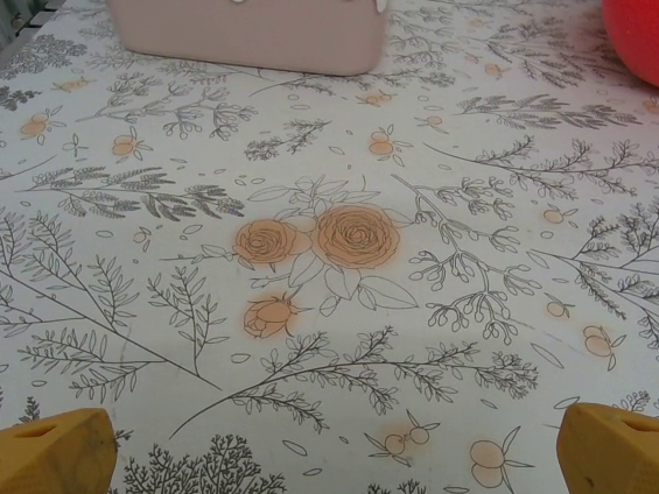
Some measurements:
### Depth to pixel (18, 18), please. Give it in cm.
40.6 cm

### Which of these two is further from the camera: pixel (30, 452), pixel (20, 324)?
pixel (20, 324)

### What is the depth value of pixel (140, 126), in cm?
26.1 cm

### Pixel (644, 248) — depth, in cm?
21.1 cm

